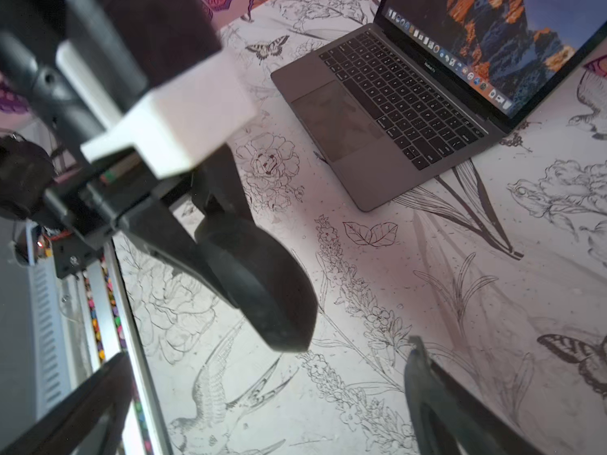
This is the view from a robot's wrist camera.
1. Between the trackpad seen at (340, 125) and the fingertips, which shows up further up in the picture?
the trackpad seen at (340, 125)
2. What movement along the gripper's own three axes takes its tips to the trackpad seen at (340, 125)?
right by 109 mm, then up by 10 mm, then forward by 370 mm
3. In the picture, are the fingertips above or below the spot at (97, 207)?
below
